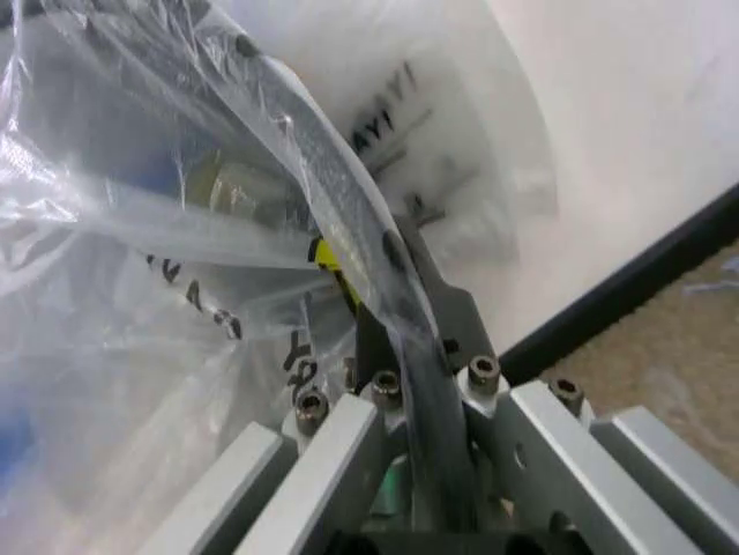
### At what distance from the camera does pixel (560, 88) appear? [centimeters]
30.2

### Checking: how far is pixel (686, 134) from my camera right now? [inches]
13.1

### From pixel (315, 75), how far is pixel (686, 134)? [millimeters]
334

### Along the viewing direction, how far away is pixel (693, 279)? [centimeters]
39.1

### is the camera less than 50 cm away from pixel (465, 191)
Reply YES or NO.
YES

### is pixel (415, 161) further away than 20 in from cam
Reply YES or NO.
NO

